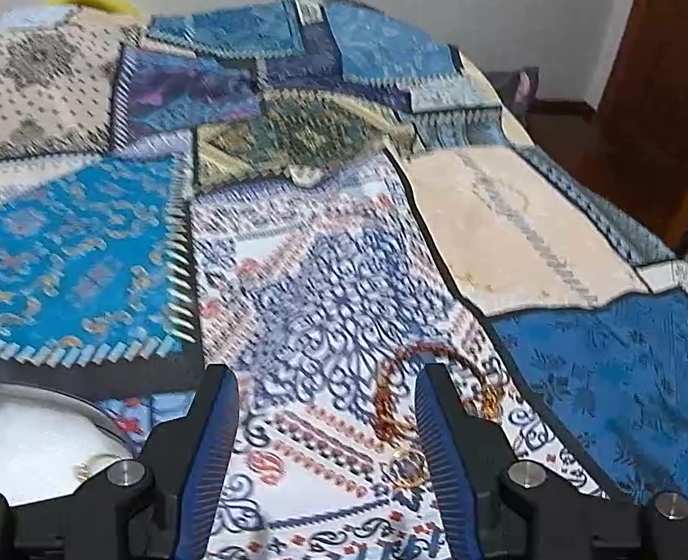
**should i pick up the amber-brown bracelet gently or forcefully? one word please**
gently

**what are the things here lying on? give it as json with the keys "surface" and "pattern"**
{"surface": "cloth", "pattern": "patchwork"}

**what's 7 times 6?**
it's 42

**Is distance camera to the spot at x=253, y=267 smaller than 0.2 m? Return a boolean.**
False

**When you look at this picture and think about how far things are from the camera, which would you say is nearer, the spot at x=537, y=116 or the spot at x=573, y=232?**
spot at x=573, y=232

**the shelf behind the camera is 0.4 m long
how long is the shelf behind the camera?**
the shelf is 0.4 m long.

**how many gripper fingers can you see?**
two of them

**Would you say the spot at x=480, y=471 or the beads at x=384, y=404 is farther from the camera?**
beads at x=384, y=404

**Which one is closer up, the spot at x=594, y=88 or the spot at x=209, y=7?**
spot at x=209, y=7

